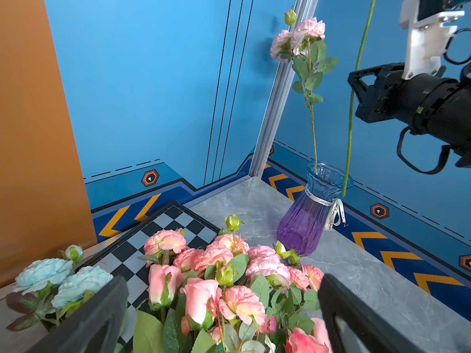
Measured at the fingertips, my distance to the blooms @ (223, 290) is 0.226 m.
